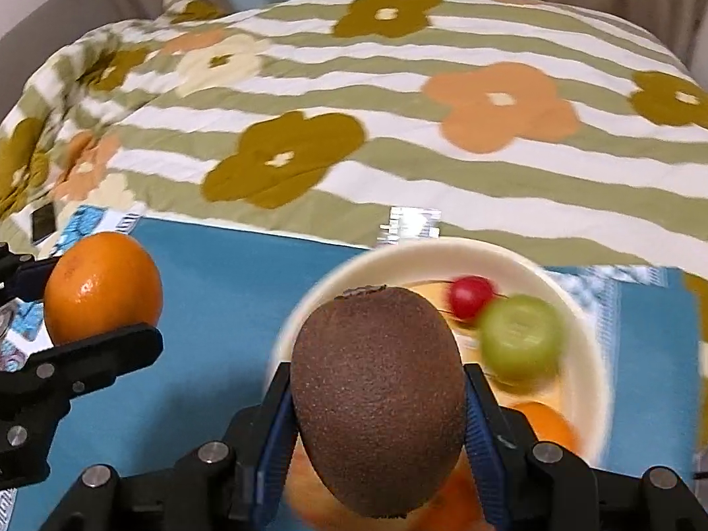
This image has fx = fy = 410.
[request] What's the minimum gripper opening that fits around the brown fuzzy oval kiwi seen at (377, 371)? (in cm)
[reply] About 4.4 centimetres.
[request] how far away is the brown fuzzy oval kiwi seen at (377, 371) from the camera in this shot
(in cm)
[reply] Close to 9.6 centimetres.
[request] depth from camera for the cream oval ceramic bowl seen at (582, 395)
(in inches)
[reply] It's about 8.4 inches away.
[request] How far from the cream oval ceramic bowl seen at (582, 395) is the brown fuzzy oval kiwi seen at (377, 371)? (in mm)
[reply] Roughly 178 millimetres in a straight line.
